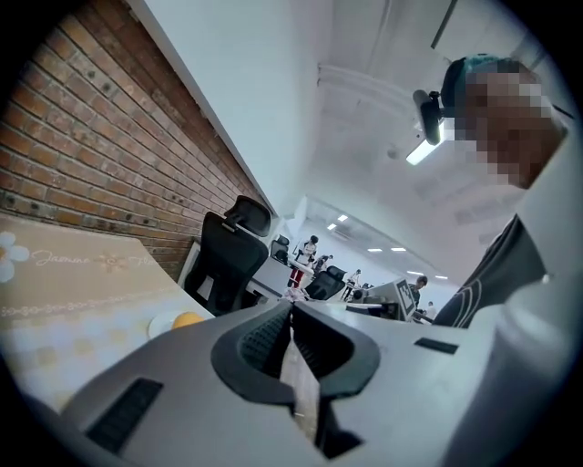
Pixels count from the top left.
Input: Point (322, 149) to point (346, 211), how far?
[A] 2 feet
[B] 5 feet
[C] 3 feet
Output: B
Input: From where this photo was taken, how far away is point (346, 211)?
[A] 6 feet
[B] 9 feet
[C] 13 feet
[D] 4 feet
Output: B
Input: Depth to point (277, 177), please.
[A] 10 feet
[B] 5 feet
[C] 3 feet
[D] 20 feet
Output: B
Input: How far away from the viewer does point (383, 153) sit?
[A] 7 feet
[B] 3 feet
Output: A
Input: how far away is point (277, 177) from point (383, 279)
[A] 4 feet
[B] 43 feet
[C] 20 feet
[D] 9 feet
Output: C
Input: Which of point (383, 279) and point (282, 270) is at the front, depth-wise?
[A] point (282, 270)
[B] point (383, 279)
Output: A
